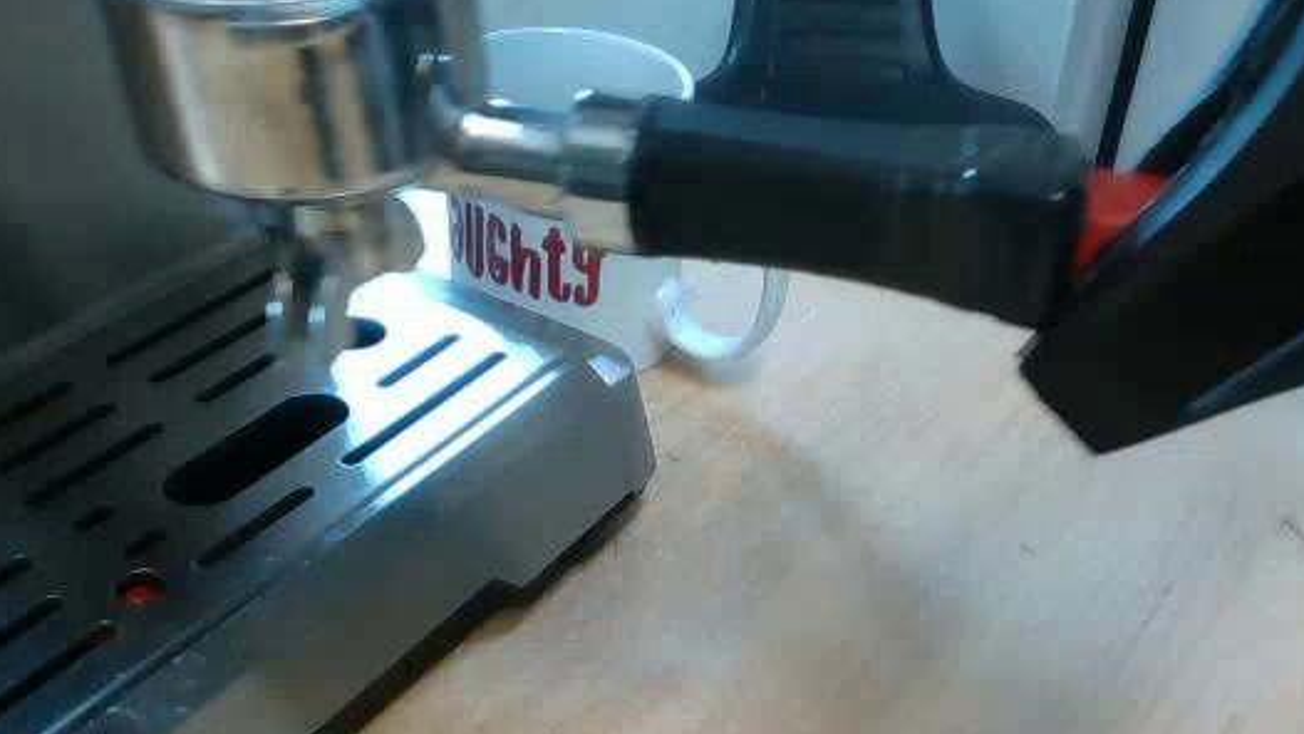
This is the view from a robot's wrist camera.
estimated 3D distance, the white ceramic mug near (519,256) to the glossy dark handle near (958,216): 11.3 inches
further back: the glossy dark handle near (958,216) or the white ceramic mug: The white ceramic mug
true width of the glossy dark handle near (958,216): 0.9 inches
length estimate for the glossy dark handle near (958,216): 2.9 inches
